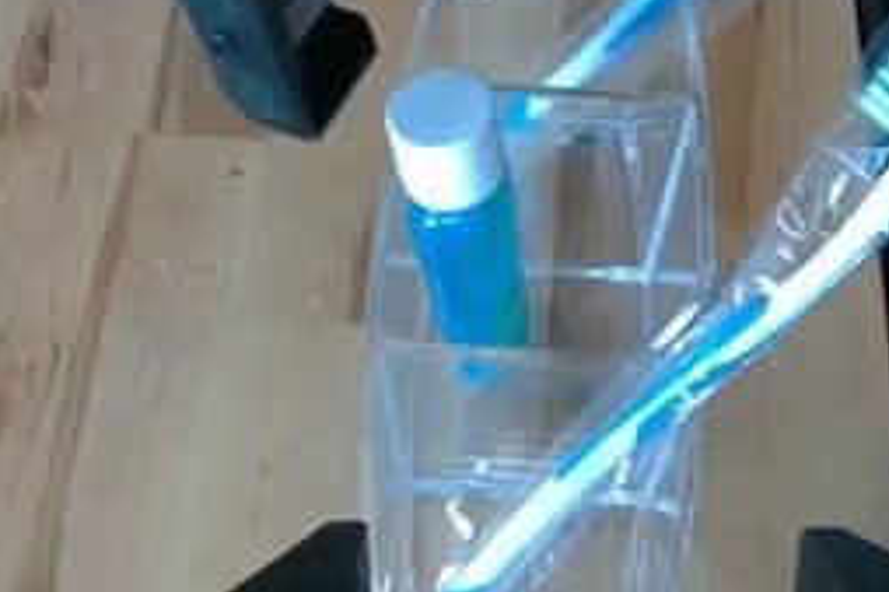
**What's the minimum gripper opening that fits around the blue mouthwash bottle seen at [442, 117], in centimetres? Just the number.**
2.2

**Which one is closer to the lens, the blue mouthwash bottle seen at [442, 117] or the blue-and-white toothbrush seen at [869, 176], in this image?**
blue-and-white toothbrush

